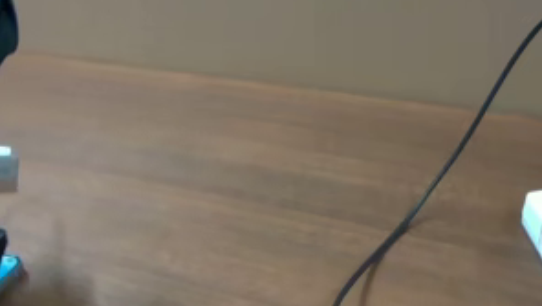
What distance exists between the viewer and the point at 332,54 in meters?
0.636

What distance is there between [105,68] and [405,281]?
49.6 centimetres

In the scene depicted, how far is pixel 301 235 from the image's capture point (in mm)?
430

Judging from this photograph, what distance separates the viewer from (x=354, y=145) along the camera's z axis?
0.543m

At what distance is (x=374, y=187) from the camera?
48.0 cm

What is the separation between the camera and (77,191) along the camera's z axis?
0.493 meters

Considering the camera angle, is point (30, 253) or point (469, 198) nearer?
point (30, 253)

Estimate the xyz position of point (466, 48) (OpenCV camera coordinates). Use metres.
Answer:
(0.193, -0.104, 0.579)

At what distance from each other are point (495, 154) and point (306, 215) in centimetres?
18.8

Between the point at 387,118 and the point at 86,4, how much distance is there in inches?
15.73

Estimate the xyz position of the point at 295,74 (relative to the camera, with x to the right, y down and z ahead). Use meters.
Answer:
(0.028, -0.089, 0.664)

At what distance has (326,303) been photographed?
1.212 feet

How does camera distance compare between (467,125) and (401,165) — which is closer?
(401,165)

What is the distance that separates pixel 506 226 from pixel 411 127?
16.6 centimetres

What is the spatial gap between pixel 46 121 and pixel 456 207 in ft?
1.343

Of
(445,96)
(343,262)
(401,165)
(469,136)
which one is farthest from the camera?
(445,96)

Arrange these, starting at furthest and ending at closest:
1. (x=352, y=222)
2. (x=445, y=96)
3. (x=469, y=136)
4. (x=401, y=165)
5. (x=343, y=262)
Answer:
1. (x=445, y=96)
2. (x=469, y=136)
3. (x=401, y=165)
4. (x=352, y=222)
5. (x=343, y=262)

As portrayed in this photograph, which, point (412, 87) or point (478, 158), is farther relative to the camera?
point (412, 87)

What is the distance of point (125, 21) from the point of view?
0.717m

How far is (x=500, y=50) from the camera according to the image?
0.568 metres

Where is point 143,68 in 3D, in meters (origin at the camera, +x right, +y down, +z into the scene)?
(-0.157, -0.105, 0.733)

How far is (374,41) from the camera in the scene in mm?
611

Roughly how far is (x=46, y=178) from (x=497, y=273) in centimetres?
36.5
